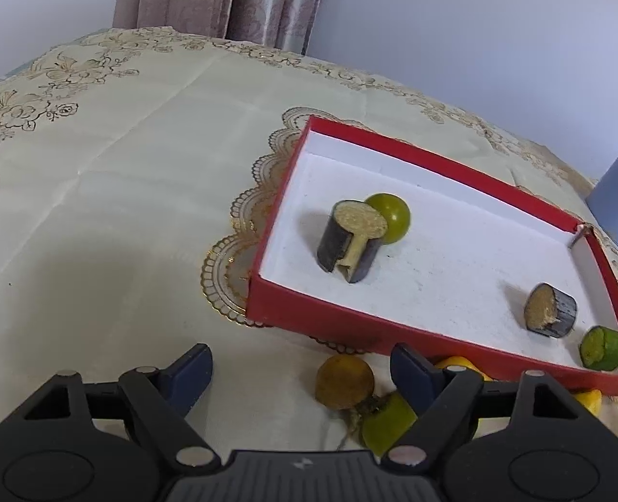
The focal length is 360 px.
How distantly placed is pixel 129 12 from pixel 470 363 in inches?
36.41

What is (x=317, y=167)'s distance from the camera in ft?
0.95

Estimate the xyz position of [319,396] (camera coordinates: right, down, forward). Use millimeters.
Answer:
(5, 65, 153)

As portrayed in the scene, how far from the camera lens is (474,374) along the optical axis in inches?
3.67

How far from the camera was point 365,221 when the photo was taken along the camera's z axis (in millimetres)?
200

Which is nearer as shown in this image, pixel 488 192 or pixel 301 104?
pixel 488 192

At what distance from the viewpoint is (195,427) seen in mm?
135

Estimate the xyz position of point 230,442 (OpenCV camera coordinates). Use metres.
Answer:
(-0.033, 0.081, 0.135)

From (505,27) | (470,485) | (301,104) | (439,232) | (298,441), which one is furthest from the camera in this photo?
(505,27)

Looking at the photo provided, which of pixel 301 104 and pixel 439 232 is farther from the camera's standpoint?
pixel 301 104

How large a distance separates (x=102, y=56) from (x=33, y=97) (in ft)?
0.47

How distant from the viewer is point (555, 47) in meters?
0.75

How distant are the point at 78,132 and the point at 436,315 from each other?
12.42 inches

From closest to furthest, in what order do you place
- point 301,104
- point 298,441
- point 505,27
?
1. point 298,441
2. point 301,104
3. point 505,27

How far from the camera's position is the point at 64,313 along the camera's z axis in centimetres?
15.1

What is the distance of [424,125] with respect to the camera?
43.4cm

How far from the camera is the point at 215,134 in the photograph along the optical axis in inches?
11.59

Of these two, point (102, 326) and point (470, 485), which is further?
point (102, 326)

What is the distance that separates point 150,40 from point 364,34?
844 millimetres

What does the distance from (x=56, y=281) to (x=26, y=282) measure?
0.065 ft

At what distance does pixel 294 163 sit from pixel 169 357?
15.2 cm

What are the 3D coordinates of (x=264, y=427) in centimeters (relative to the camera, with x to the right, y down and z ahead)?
(-1.9, 7.7, 14.4)

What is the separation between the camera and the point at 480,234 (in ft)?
0.94
